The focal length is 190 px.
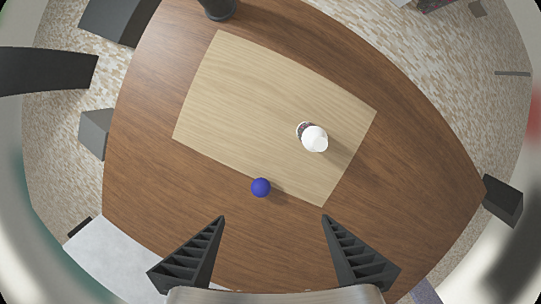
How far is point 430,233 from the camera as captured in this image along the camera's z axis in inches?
24.57

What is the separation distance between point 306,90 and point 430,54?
65.41 inches

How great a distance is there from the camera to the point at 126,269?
1.605 feet

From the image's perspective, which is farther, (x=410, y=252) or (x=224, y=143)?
(x=410, y=252)

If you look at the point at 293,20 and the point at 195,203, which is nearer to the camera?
the point at 293,20

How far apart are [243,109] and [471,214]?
4.394 feet

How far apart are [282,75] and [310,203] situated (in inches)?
15.20

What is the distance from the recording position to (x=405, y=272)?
69.4 centimetres

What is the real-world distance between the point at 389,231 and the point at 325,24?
0.77 m

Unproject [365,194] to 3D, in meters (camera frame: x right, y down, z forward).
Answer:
(0.312, 0.140, 0.559)

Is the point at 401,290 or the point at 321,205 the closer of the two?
the point at 321,205

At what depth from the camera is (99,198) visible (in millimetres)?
1527

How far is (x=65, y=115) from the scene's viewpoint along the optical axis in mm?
1263

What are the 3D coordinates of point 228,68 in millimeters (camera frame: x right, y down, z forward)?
(-111, -222, 463)

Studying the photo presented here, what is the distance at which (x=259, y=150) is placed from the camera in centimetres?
52.2

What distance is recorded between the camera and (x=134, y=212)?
1.940ft

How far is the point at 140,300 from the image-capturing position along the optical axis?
42.0 cm
